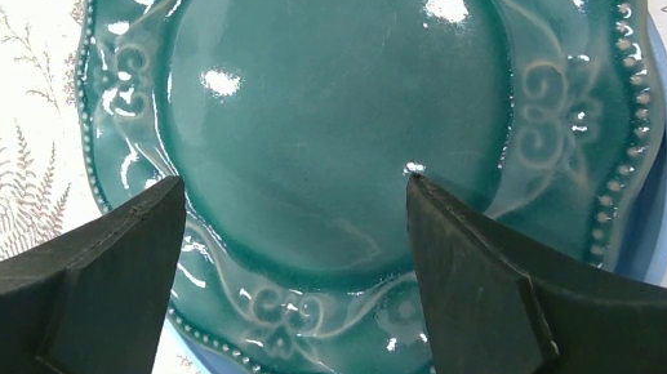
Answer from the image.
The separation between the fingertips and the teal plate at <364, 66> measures 5.0 cm.
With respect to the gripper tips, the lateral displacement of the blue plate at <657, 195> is 8.9 cm right.
